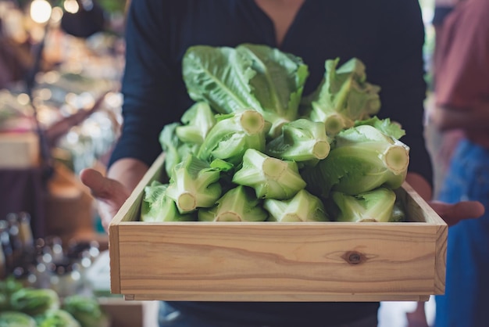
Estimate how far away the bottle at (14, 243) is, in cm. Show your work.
Edges: (12, 212), (18, 264)
Real size ≈ 21.6 cm
Apparent size = √((18 − 12)² + (264 − 212)²) = 52 px
Focal length ≈ 590 px
Depth = focal length × real size ÷ apparent size = 590 × 21.6 ÷ 52 = 245.1 cm
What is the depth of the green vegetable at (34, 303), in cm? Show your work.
Edges: (10, 301), (59, 302)
Real size ≈ 16.8 cm
Apparent size = √((59 − 10)² + (302 − 301)²) = 49 px
Depth = focal length × real size ÷ apparent size = 590 × 16.8 ÷ 49 = 202.3 cm
